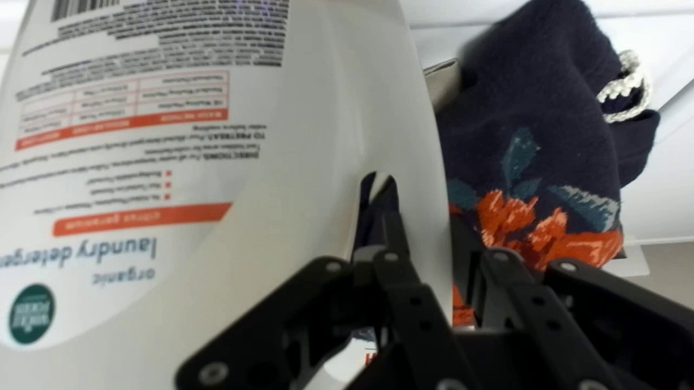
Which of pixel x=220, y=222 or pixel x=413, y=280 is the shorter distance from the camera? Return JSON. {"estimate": "pixel x=413, y=280"}
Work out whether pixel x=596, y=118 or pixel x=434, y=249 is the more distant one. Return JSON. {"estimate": "pixel x=596, y=118"}
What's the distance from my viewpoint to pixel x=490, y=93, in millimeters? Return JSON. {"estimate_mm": 277}
